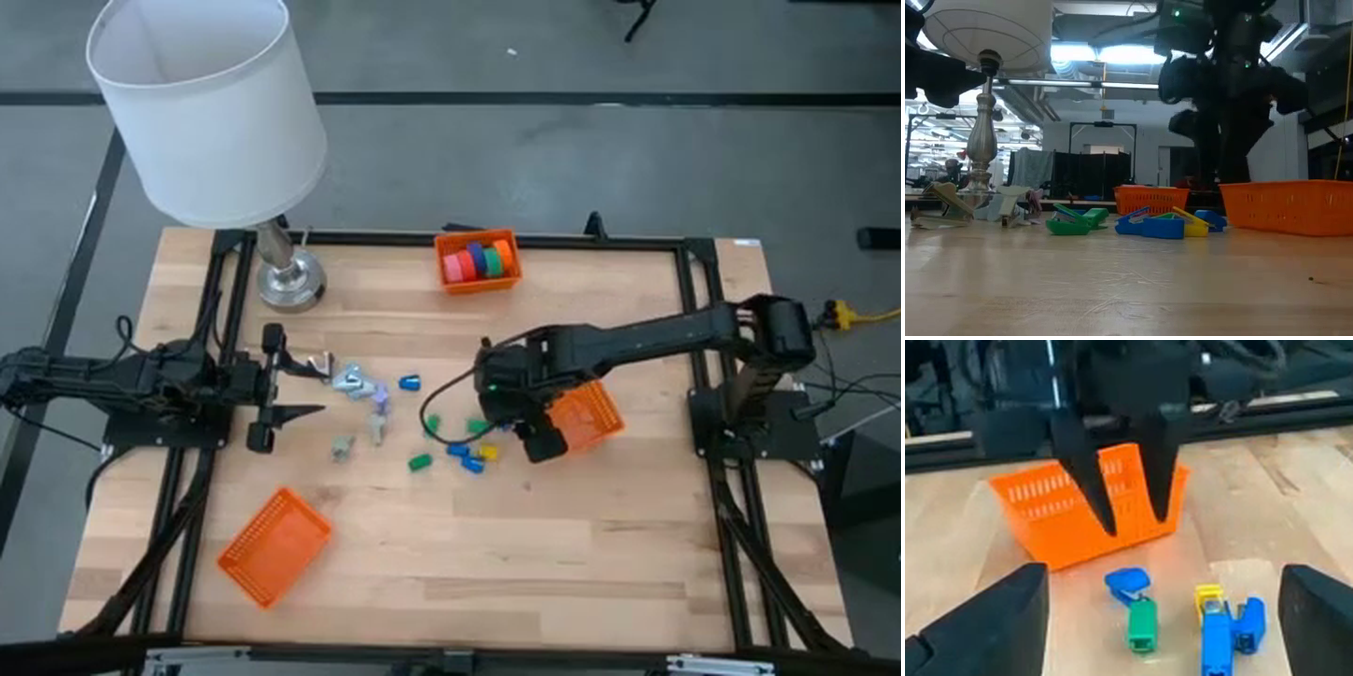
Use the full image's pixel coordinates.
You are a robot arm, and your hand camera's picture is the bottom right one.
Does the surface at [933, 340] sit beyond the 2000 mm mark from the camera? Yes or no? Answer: yes
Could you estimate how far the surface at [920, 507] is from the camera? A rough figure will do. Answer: 658 mm
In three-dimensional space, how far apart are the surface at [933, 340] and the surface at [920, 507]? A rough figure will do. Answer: 2410 mm
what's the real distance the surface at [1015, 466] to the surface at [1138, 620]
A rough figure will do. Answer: 406 mm
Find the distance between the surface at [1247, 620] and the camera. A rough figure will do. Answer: 382 mm
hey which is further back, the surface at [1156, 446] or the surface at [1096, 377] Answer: the surface at [1156, 446]
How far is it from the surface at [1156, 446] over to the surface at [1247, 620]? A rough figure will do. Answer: 128 mm
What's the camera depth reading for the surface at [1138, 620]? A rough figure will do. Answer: 404 mm
